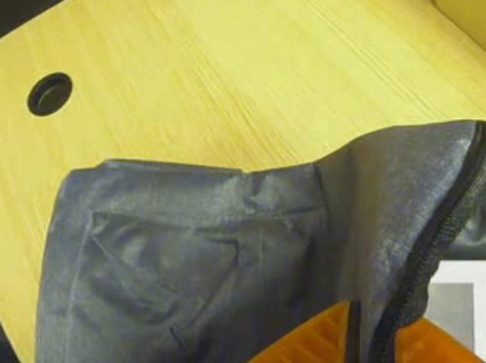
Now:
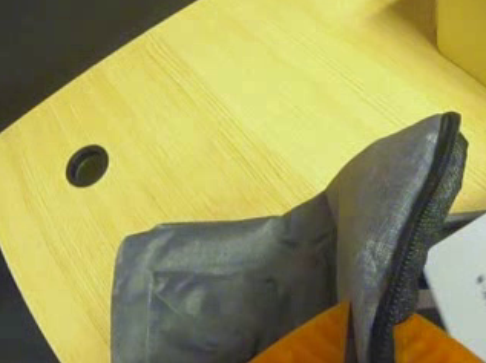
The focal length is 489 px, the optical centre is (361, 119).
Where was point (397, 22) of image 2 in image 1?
out of view
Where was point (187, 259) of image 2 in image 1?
[134, 203]
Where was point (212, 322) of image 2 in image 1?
[150, 276]
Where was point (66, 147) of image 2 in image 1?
[33, 74]
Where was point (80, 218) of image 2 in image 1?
[34, 149]
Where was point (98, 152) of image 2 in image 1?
[64, 80]
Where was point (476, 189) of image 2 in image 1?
hidden
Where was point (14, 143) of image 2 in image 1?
out of view
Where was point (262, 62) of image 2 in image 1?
[246, 2]
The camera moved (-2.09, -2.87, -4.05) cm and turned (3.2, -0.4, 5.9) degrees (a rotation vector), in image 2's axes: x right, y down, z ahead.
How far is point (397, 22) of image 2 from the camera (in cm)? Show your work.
Same point in image 1: out of view, so can't triangulate
Depth by eye: about 60.8 cm
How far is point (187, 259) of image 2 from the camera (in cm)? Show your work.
Same point in image 1: (134, 203)
Lens distortion: too large to triangulate
Depth by eye: about 38.8 cm
